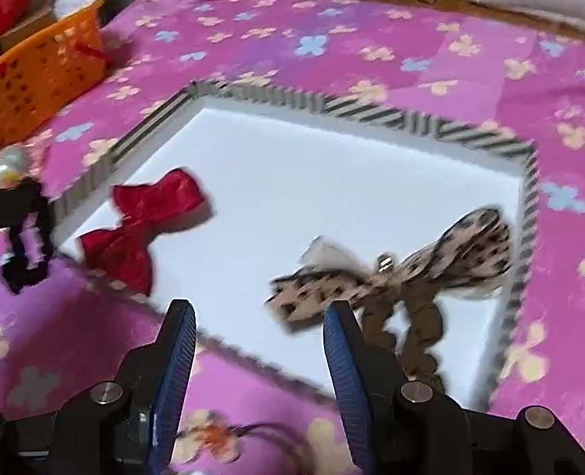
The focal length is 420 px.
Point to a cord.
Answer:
[210, 442]

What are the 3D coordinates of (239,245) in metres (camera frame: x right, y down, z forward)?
(-0.037, 0.006, 0.290)

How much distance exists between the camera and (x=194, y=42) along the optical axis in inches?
22.22

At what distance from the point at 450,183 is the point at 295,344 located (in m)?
0.171

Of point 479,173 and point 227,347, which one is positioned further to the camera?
point 479,173

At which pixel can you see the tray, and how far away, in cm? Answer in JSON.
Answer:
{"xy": [530, 200], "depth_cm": 25.0}

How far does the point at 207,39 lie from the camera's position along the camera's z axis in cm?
57.1

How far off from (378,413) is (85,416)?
5.4cm

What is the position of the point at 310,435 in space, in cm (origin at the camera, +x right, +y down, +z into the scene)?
(1.1, 10.3, 20.1)

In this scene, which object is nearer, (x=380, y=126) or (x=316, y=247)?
(x=316, y=247)

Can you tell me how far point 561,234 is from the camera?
0.263 metres

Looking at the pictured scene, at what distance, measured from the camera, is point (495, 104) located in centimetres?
36.0

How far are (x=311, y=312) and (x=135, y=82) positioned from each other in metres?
0.433

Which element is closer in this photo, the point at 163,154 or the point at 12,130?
the point at 163,154

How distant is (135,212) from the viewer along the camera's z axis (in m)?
0.298

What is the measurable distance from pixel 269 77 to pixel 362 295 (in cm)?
32.3

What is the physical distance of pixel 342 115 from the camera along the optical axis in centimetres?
34.5

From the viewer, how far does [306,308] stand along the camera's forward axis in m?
0.223

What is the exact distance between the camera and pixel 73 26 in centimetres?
43.7
